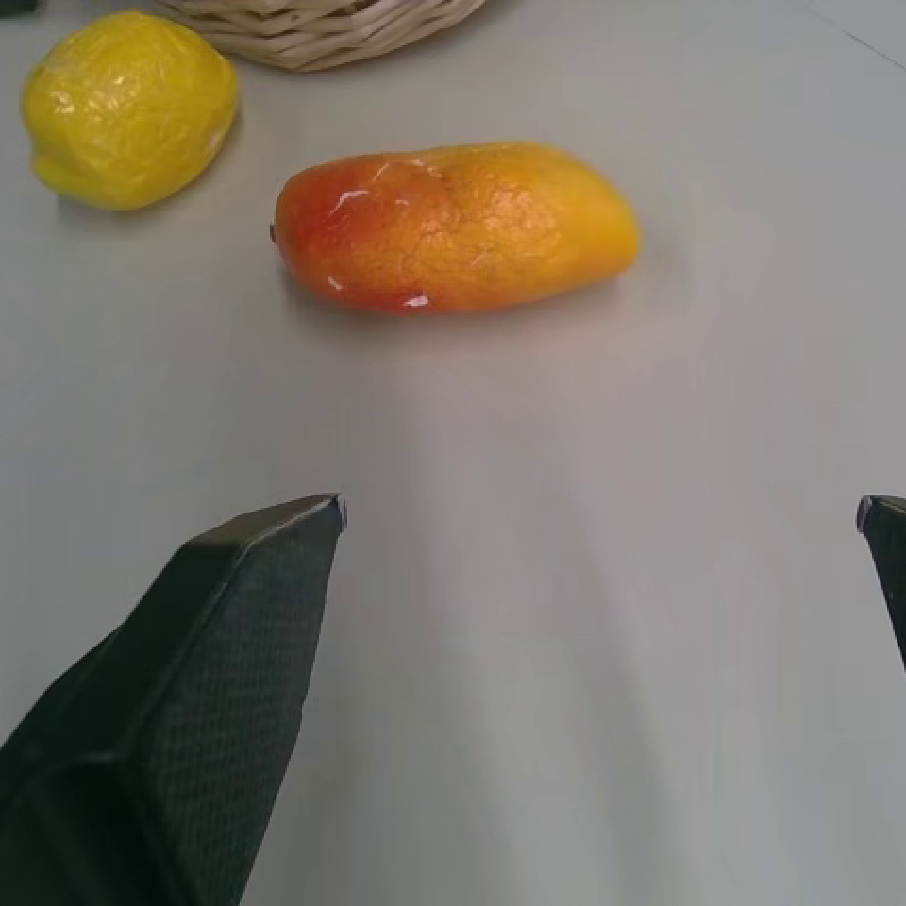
Q: If I exchange the positions of the yellow lemon at (129, 104) and the mango at (469, 227), which way does the mango at (469, 227) travel in this photo, right or left?
(a) right (b) left
A: b
Q: Someone named the side of the mango at (469, 227) that the yellow lemon at (129, 104) is on and got it right. Which side did they name, left or right?
(a) left (b) right
A: a
